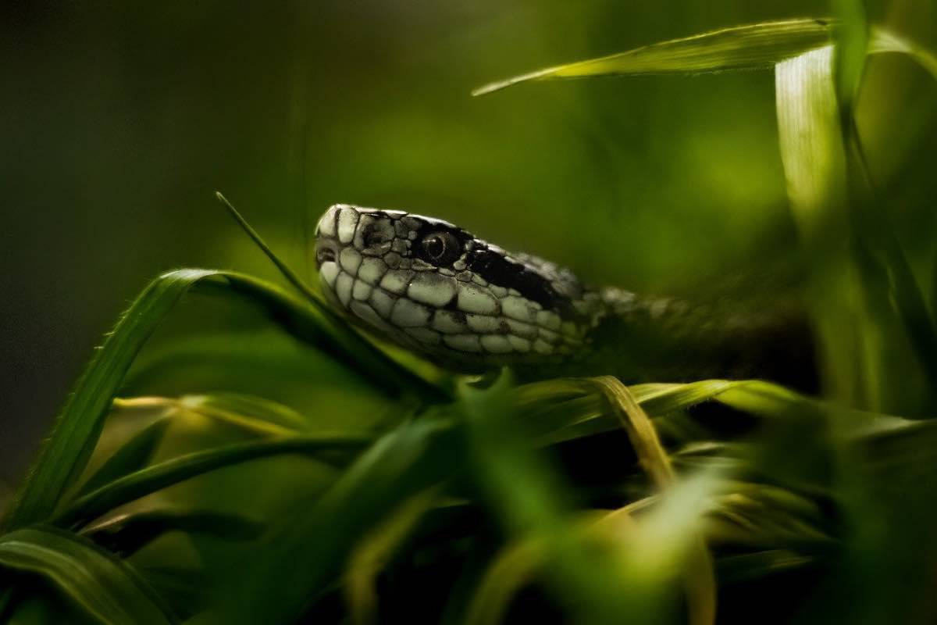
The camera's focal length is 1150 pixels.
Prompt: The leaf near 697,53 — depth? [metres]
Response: 0.111

